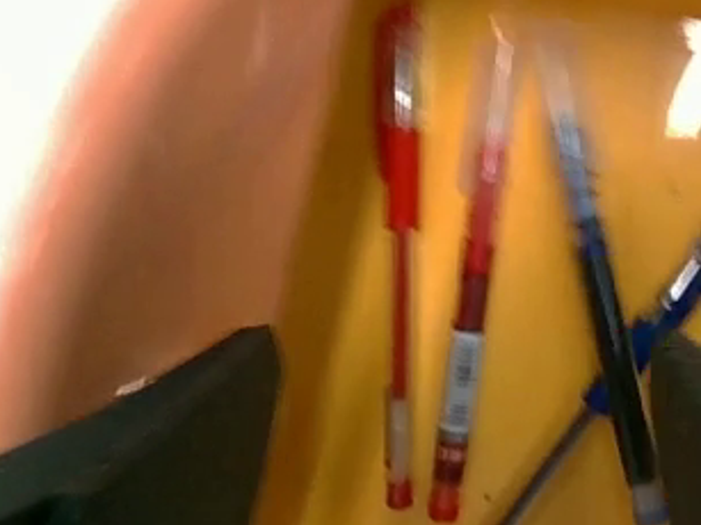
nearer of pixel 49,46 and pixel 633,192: pixel 49,46
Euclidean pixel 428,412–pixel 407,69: 0.100 meters
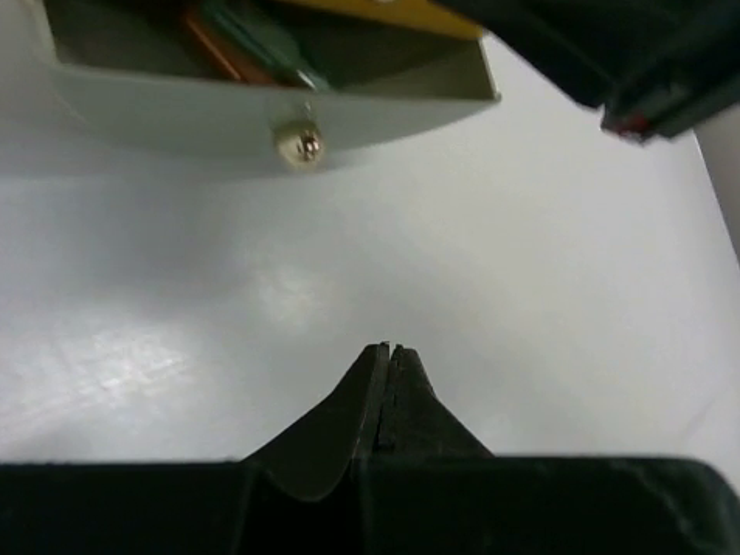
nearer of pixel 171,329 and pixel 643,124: pixel 643,124
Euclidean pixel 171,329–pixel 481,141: 0.275 meters
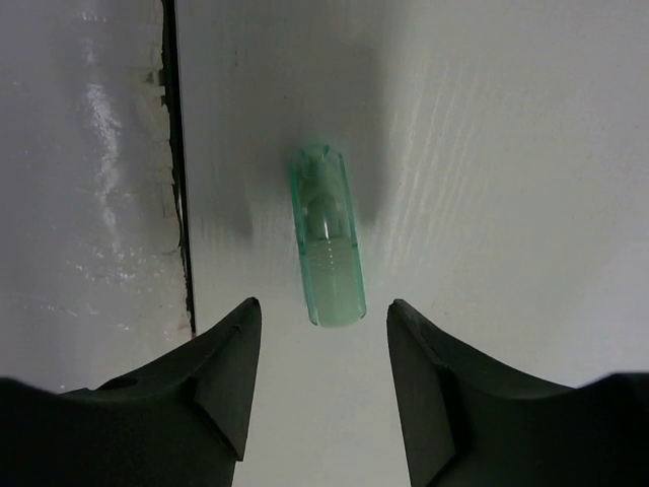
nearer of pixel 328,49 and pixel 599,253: pixel 328,49
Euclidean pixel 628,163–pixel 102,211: 0.219 meters
